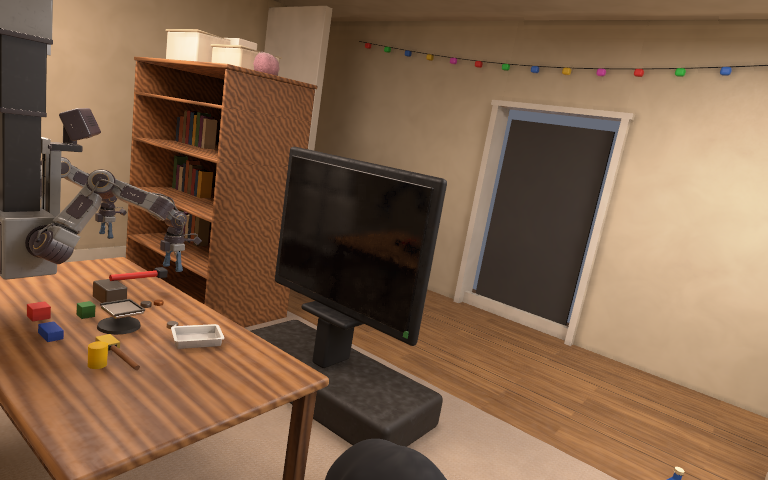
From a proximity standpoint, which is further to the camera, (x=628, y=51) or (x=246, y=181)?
(x=628, y=51)

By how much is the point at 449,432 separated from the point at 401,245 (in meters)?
1.146

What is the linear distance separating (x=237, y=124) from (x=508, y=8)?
266.8cm

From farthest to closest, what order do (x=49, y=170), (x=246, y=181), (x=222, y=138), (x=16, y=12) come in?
(x=246, y=181), (x=222, y=138), (x=49, y=170), (x=16, y=12)

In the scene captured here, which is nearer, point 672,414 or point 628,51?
point 672,414

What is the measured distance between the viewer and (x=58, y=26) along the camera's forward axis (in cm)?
405.2

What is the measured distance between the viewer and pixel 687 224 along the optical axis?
3.971m

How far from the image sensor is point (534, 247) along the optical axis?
4.886 m

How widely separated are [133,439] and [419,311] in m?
1.509

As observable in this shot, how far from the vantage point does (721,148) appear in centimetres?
379.9

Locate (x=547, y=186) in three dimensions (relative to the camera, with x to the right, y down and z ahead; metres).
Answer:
(1.573, -0.515, 4.765)

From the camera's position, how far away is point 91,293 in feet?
7.089

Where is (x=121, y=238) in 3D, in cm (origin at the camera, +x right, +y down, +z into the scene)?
(-259.5, -1.5, 489.5)

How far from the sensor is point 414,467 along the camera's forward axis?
5.792ft

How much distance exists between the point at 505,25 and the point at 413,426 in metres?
3.884

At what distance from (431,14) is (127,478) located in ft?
15.321

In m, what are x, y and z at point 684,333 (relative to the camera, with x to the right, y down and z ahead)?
(2.450, 0.762, 4.037)

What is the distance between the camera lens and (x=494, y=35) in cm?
486.3

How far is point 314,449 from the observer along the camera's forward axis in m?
2.498

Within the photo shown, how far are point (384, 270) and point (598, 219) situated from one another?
253.5 centimetres

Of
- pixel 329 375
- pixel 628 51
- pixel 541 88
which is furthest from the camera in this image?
pixel 541 88

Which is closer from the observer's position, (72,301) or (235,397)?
(235,397)

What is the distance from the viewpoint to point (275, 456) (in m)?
2.400
